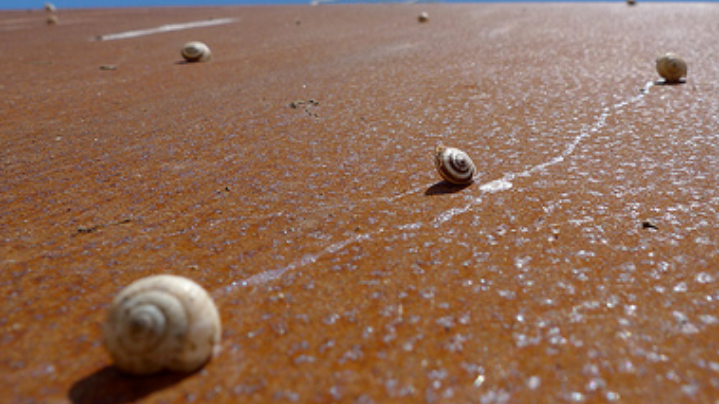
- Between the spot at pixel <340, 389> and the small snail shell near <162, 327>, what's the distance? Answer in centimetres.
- 2.5 cm
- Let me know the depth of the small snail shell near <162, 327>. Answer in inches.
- 3.4 in
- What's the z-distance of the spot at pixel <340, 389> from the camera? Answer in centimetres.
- 8.6 cm
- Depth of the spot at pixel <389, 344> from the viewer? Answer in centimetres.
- 9.3 cm
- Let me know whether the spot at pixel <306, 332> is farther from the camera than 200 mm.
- Nope
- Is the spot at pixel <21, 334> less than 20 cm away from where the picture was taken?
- Yep
